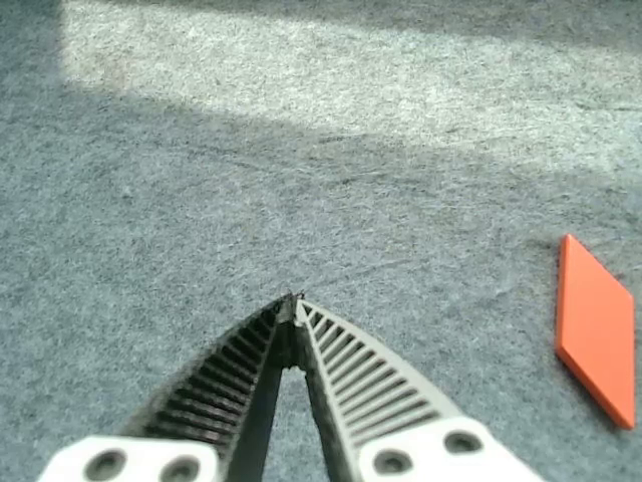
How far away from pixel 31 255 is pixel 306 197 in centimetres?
13.3

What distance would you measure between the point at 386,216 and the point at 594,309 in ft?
0.292

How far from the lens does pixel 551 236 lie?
7.67 inches

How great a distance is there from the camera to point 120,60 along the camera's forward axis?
0.264 metres

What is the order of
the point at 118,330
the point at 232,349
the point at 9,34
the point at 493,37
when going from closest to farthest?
the point at 232,349, the point at 118,330, the point at 493,37, the point at 9,34

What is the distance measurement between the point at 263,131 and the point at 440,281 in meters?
0.117

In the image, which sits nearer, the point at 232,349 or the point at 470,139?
the point at 232,349

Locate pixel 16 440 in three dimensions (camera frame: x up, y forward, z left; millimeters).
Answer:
(-80, 180, 122)

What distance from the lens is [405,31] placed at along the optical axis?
253mm

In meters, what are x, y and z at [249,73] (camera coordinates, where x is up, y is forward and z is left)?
(0.092, 0.251, 0.039)

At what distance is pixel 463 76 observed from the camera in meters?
0.235

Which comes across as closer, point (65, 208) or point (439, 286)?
point (439, 286)

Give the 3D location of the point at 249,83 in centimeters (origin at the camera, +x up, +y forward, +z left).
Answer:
(8.6, 24.8, 3.9)

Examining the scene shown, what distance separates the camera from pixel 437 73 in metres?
0.238

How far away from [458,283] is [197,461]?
0.467 ft

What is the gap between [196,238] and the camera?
0.693 ft

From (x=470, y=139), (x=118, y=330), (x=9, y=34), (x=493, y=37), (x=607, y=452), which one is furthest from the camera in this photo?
(x=9, y=34)

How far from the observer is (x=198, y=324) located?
19.4 cm

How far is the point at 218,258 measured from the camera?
20.6 centimetres

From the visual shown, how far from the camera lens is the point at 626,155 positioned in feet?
0.680

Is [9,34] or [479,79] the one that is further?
[9,34]

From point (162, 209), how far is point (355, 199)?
0.308 feet

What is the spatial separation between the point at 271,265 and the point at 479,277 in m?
0.090
